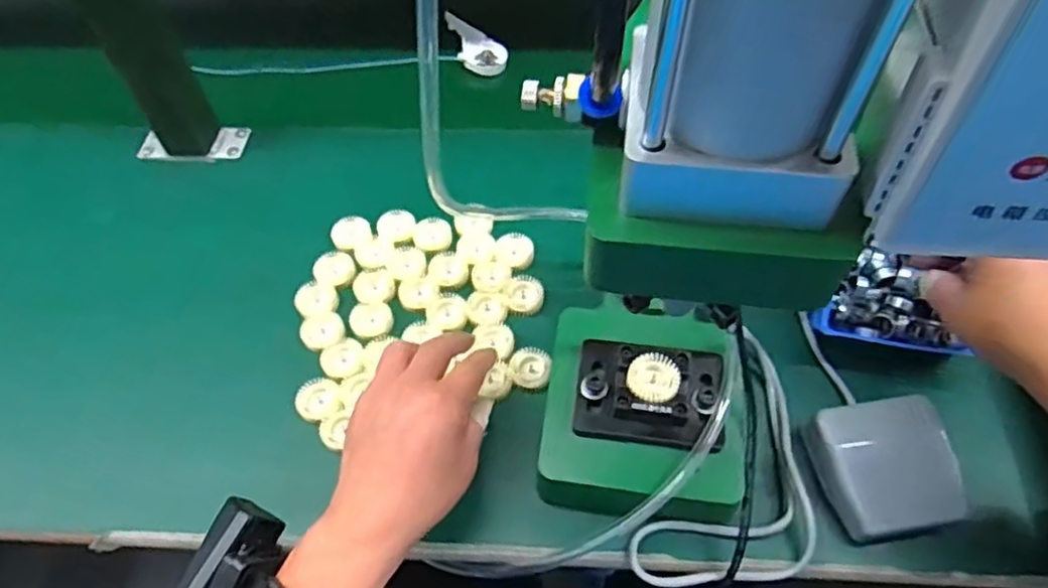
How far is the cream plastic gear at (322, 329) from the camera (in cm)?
51.4
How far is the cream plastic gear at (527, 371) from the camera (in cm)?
49.4
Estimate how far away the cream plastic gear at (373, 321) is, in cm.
52.4
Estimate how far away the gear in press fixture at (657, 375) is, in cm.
42.0
